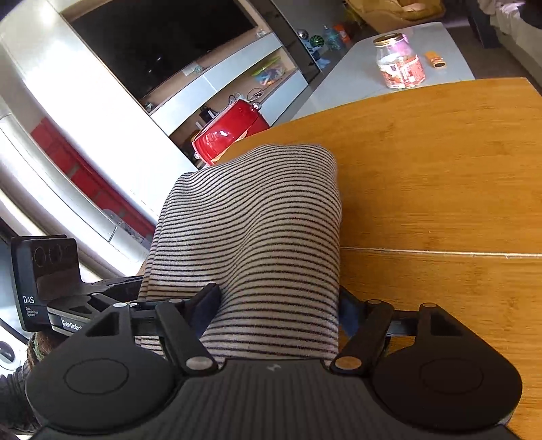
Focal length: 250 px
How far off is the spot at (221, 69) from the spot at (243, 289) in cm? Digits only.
215
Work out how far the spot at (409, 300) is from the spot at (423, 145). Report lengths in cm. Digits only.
16
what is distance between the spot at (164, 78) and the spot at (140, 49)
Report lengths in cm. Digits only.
33
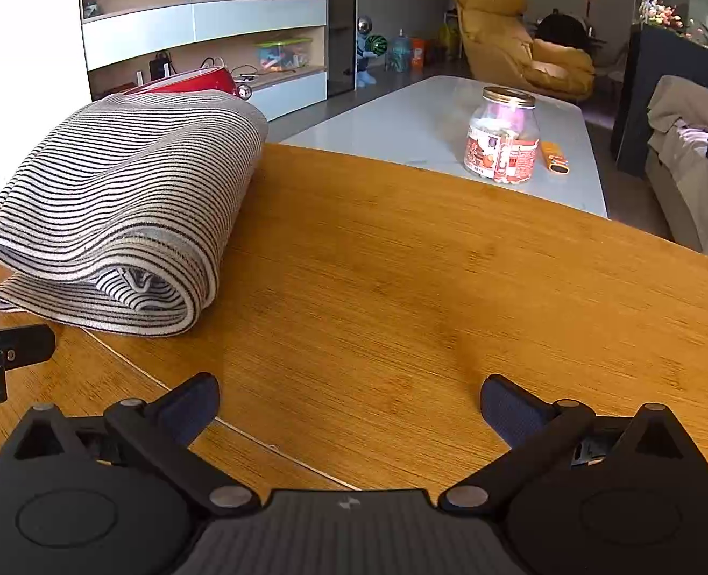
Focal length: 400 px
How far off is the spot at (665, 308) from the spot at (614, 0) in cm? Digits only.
585
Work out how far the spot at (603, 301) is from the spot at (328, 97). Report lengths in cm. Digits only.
278
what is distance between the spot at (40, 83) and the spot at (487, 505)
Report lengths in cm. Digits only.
163
